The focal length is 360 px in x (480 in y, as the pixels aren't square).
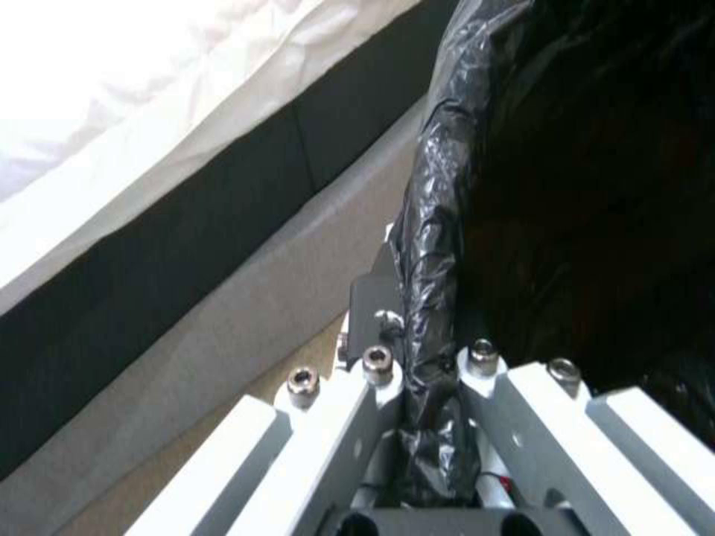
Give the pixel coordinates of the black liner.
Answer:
(432, 246)

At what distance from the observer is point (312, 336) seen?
636 mm

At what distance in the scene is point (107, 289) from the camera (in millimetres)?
395

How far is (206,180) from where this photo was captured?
17.35 inches

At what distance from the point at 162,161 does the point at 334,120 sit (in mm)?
270

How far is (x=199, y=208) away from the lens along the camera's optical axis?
44.4 cm

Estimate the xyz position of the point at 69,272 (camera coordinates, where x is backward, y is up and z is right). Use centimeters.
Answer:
(-36.0, 0.1, -28.2)

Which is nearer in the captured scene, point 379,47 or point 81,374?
point 81,374

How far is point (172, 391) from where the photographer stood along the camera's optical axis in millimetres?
540

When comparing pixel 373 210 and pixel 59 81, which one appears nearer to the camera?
pixel 59 81

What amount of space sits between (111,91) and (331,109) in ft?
0.981

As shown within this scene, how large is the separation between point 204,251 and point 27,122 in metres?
0.206

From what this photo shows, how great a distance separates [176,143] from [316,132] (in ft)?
0.729

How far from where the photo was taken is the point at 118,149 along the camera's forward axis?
32.7 cm

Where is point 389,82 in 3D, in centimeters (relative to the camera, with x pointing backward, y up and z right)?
(-62.2, 24.4, 5.7)

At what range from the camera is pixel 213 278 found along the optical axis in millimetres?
494

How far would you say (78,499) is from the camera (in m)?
0.535

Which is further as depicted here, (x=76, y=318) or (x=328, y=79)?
(x=328, y=79)
